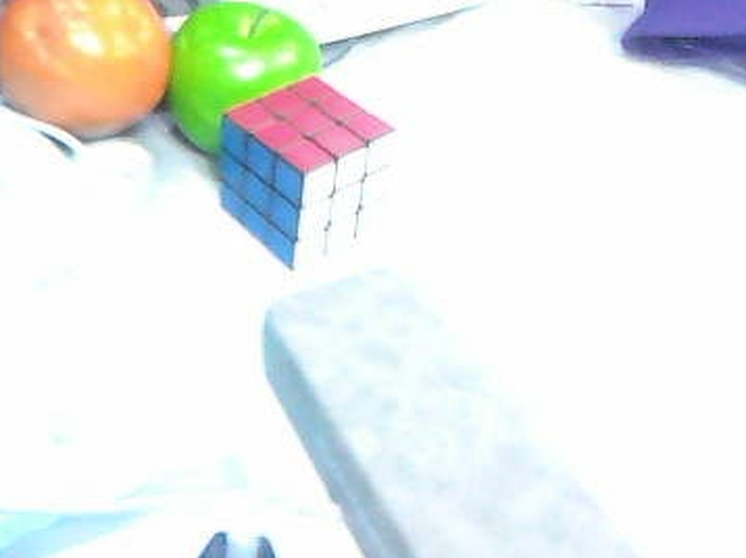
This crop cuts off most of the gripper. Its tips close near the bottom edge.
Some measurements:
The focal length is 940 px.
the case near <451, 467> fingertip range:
0.228 meters
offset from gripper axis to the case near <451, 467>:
0.046 meters right; 0.156 meters down
